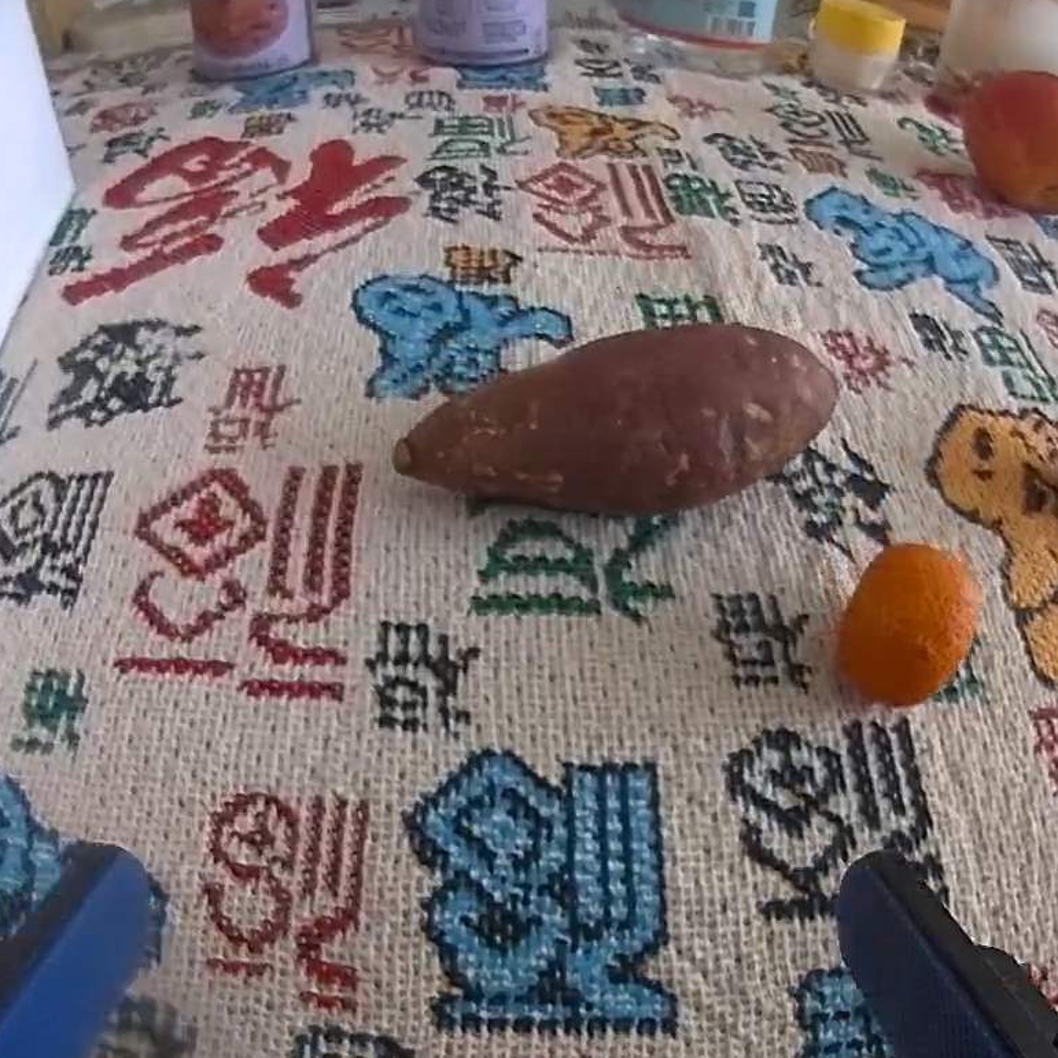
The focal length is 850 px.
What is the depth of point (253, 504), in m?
0.19
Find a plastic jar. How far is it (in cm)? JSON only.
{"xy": [1025, 2], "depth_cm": 28.3}
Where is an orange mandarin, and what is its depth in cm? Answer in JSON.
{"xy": [909, 622], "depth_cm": 13.8}
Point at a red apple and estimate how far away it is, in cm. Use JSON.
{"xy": [1039, 142], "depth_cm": 25.2}
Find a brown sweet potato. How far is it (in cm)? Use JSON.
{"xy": [625, 420], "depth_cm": 16.0}
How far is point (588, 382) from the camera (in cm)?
16.2
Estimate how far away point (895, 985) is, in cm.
8.9
